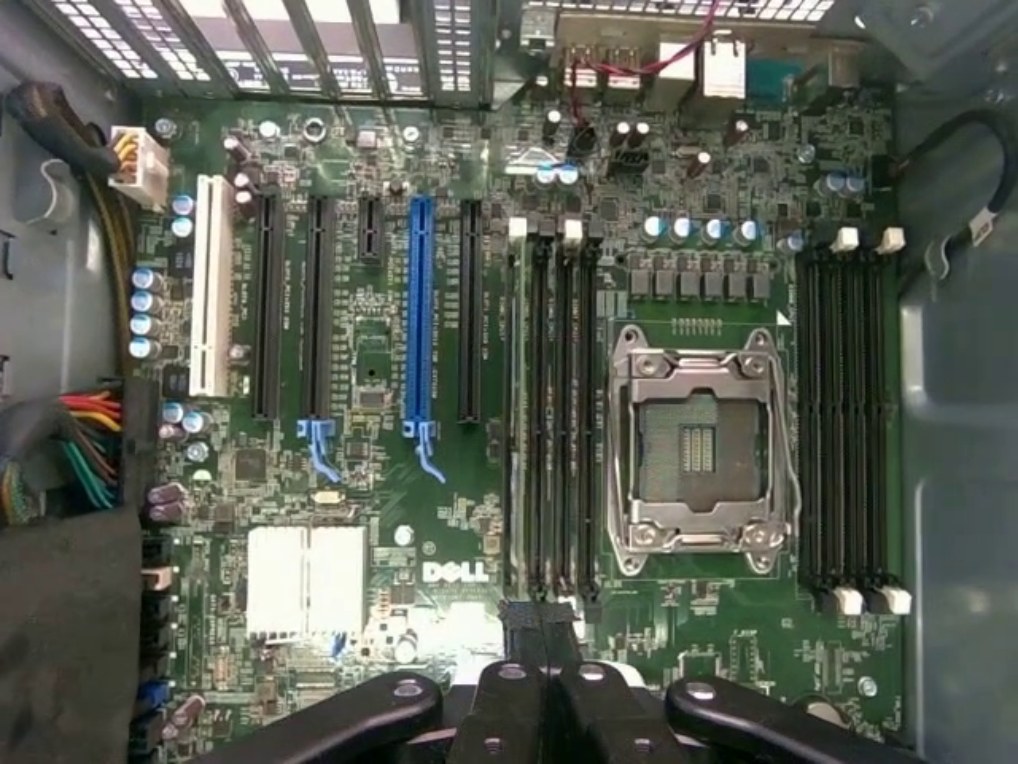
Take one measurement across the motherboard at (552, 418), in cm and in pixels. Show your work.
Real span ≈ 30.2 cm
Edges: (162, 430), (896, 409)
Span in pixels = √((896 − 162)² + (430 − 409)²) = 734 px
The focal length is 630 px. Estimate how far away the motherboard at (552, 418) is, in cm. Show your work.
Depth = focal length × real span ÷ span in pixels = 630 × 30.2 ÷ 734 = 25.9 cm
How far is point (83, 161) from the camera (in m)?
0.203
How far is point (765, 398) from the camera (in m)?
0.259
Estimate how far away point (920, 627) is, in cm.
25.8
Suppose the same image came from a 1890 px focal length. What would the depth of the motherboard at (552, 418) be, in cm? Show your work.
Depth = focal length × real span ÷ span in pixels = 1890 × 30.2 ÷ 734 = 77.8 cm
